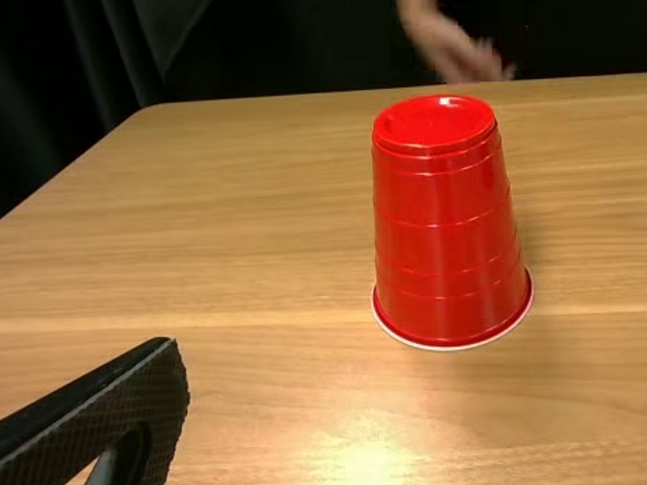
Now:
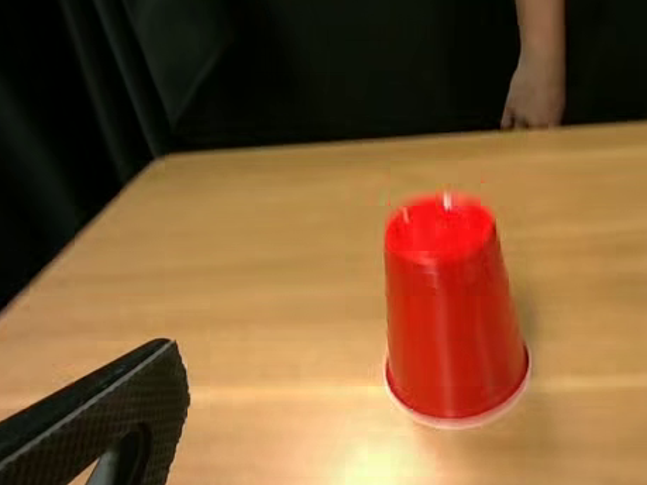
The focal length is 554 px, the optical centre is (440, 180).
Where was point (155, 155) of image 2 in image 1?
[142, 106]
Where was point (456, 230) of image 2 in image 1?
[452, 122]
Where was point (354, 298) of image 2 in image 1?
[344, 230]
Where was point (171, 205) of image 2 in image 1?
[155, 148]
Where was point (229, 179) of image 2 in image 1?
[217, 124]
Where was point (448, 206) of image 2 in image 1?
[444, 102]
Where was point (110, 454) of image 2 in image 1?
on the gripper
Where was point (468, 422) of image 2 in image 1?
[465, 346]
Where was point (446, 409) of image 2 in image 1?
[440, 334]
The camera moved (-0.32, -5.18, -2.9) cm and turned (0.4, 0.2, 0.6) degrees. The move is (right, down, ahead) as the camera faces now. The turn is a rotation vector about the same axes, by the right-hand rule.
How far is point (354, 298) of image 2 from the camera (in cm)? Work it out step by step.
Match in image 1: (344, 230)
Lens distortion: small
Without the rotation = (344, 230) rotated by (-0.4, -0.2, -0.6) degrees = (342, 235)
Disparity in y = 235 - 298 = -63 px
Pixels from centre = 235 - 180 = 55 px
Depth = (focal length * move down - pixels from centre * move ahead) / disparity = (554 * (-5.18) - 55 * (-2.9)) / (-63) = (-2869.72 - (-159.5)) / (-63) = -2710.22 / (-63) = 43.0 cm
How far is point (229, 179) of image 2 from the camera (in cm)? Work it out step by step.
Match in image 1: (217, 124)
Lens distortion: small
Without the rotation = (217, 124) rotated by (-0.4, -0.2, -0.6) degrees = (214, 130)
Disparity in y = 130 - 179 = -49 px
Pixels from centre = 130 - 180 = -50 px
Depth = (focal length * move down - pixels from centre * move ahead) / disparity = (554 * (-5.18) - (-50) * (-2.9)) / (-49) = (-2869.72 - 145) / (-49) = -3014.72 / (-49) = 61.5 cm
